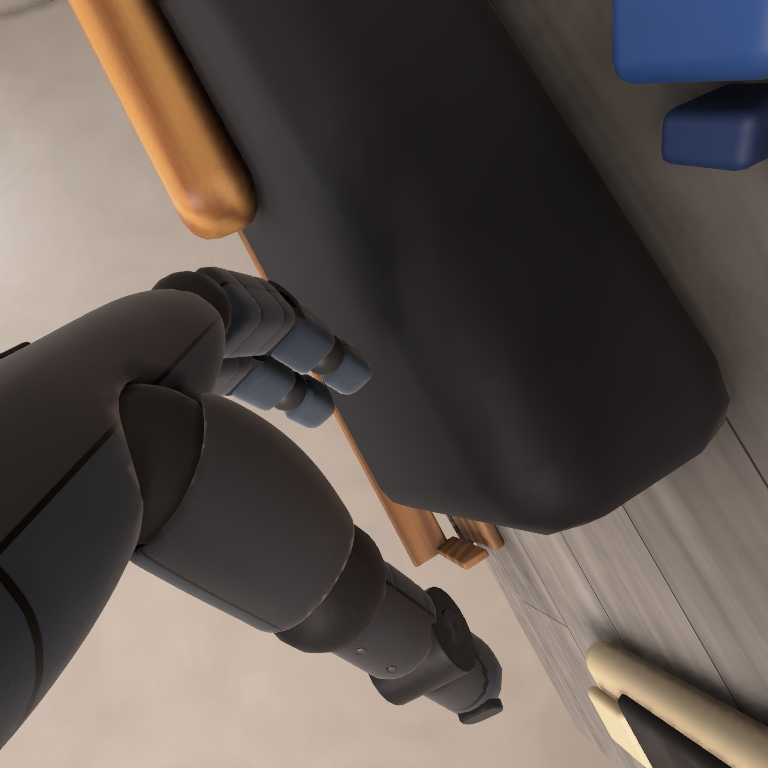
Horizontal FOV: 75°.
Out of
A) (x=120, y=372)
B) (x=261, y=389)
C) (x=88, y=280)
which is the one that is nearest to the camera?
(x=120, y=372)

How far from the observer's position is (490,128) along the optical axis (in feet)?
0.647

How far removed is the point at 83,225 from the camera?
2.153 meters

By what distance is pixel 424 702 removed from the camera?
202.6 centimetres

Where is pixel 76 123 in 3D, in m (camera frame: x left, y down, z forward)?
(1.360, -1.152, 2.226)

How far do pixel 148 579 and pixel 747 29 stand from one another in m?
2.253

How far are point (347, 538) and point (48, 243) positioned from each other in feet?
8.356

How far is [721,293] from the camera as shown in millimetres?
201

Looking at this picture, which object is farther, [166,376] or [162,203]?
[162,203]

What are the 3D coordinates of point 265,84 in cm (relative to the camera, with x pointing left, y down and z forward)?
(5.0, -12.7, 21.3)

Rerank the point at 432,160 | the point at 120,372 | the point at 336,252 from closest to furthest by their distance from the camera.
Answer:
the point at 120,372
the point at 432,160
the point at 336,252

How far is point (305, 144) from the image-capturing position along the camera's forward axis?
0.675 feet

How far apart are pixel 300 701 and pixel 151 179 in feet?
7.456

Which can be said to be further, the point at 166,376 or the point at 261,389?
the point at 261,389

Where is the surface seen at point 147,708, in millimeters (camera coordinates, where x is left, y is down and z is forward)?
(881, 1209, 1876)

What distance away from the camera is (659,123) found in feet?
0.627

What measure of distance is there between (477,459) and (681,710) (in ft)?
0.965

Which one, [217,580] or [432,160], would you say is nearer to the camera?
[217,580]

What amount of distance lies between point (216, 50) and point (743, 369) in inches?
11.19

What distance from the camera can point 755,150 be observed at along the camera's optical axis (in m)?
0.132

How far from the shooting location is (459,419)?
192mm

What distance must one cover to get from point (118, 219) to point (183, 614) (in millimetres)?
1664

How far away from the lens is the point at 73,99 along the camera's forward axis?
7.361ft
